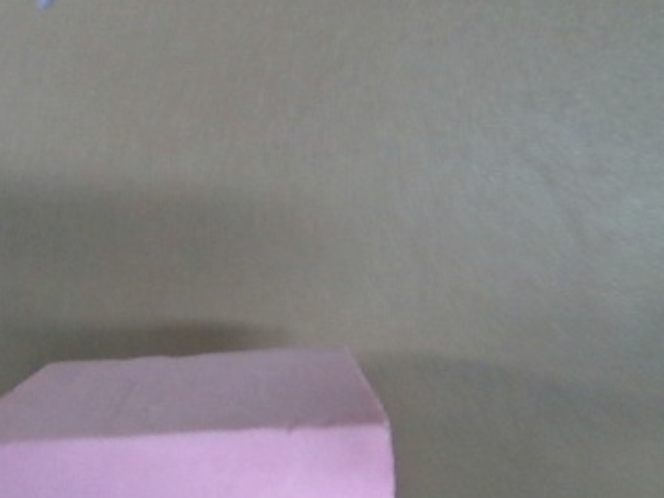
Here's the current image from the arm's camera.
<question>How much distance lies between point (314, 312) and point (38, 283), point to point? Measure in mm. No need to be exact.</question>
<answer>74mm</answer>
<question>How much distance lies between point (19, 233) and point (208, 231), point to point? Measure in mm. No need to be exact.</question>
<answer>51mm</answer>
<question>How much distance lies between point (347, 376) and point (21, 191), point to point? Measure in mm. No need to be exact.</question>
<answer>111mm</answer>
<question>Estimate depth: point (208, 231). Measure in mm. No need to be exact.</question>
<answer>210mm</answer>
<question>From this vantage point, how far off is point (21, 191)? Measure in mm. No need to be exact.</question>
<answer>207mm</answer>
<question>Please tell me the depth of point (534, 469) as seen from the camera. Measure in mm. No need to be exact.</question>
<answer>218mm</answer>
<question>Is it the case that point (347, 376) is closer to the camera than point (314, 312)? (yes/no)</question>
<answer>yes</answer>
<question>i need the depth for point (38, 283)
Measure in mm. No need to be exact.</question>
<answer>208mm</answer>
